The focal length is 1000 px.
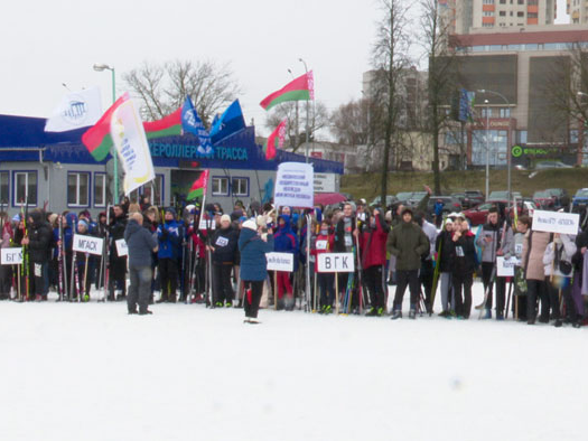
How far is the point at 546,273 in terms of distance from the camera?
15780 mm

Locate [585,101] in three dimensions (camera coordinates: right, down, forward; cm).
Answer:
(2177, -892, 7479)

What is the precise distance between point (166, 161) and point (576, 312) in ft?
120

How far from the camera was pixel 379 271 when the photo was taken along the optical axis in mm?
17424

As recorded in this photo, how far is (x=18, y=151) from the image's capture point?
44.8 meters

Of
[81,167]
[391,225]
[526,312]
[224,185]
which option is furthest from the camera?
[224,185]

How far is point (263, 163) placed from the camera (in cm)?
5609

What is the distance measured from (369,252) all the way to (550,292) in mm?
3237

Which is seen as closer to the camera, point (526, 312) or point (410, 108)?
point (526, 312)

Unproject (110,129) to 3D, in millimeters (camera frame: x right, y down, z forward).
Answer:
(-3989, -1983, 21712)

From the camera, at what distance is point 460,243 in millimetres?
16755

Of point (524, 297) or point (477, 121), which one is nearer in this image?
point (524, 297)

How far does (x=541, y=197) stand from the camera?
5821 cm

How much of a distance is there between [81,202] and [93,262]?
1007 inches

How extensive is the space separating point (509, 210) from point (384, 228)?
2229mm

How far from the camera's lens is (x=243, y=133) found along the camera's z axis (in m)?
55.3

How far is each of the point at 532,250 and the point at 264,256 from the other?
4277 millimetres

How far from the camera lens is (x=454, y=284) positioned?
16817 millimetres

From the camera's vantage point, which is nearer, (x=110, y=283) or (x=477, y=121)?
(x=110, y=283)

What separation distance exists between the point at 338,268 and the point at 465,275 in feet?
7.37

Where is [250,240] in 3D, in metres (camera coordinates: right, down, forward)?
(-0.70, 0.31, 15.95)

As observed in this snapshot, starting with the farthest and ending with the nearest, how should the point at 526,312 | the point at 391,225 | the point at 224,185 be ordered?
1. the point at 224,185
2. the point at 391,225
3. the point at 526,312

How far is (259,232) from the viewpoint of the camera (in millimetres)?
16108
